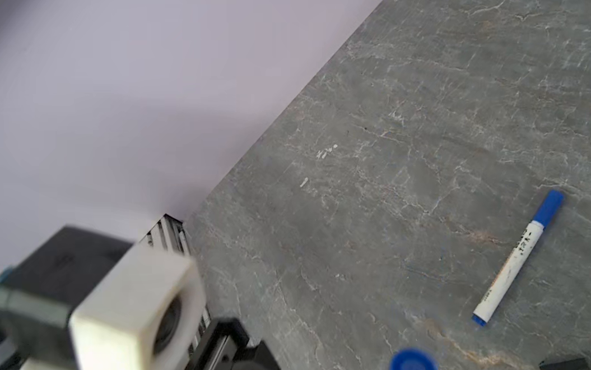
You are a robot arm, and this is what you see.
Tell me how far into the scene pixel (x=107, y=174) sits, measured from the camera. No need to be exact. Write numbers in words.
sixty-six centimetres
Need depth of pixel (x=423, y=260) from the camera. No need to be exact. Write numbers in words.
forty centimetres
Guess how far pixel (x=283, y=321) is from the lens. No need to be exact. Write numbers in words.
forty-eight centimetres
